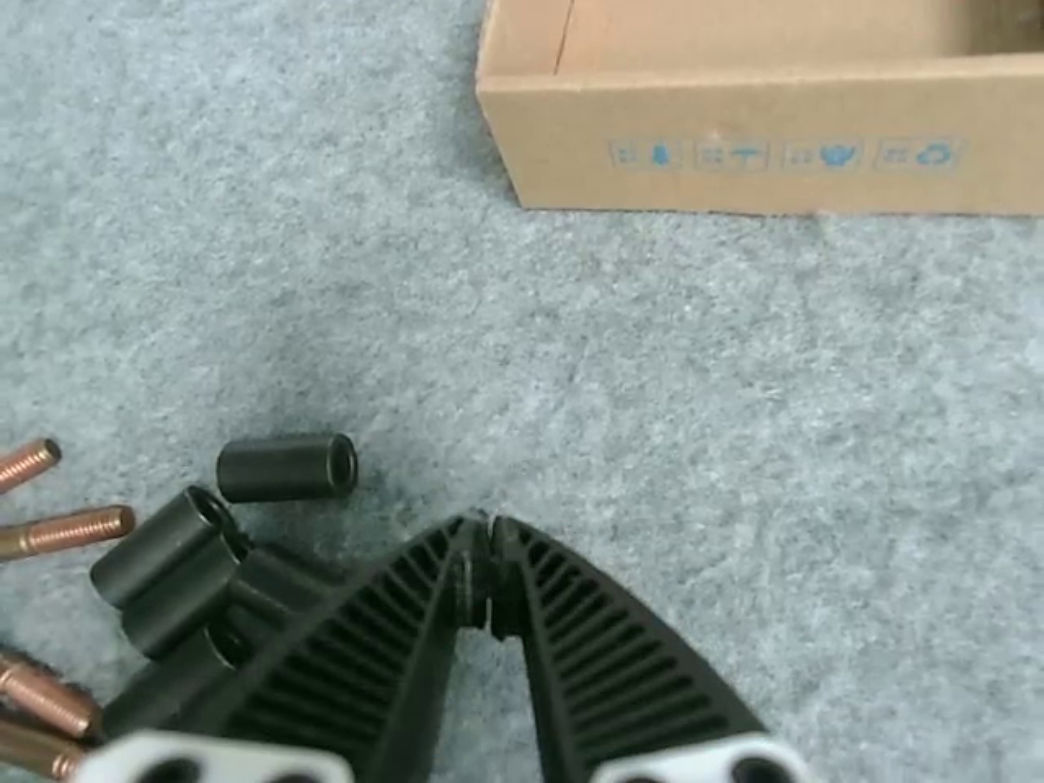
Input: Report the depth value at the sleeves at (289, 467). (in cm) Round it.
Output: 20 centimeters
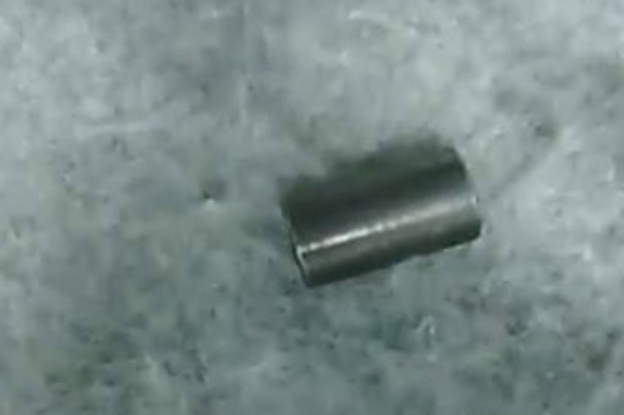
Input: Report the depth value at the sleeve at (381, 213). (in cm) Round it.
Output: 16 centimeters
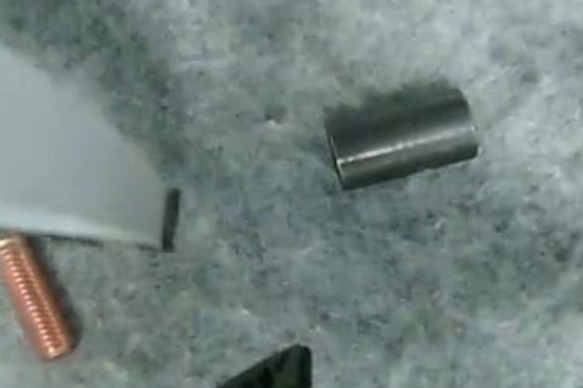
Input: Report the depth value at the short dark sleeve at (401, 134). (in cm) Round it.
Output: 16 centimeters
